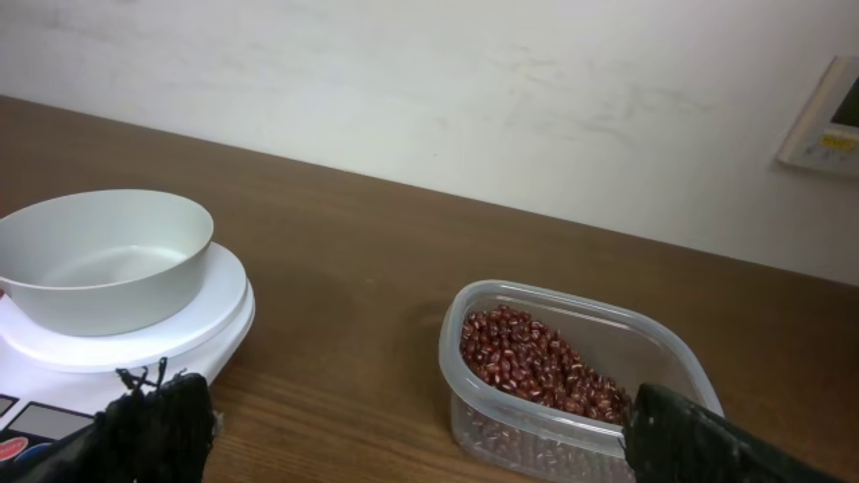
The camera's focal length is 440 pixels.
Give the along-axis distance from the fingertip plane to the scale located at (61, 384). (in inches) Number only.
4.5

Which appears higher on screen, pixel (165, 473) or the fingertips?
the fingertips

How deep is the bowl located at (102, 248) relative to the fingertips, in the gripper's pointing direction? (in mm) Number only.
211

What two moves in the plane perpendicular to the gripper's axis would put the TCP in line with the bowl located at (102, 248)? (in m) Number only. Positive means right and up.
[-0.238, -0.065]

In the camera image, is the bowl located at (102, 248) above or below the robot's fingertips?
above

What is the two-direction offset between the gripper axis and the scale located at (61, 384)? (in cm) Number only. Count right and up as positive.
[-20.7, -10.5]

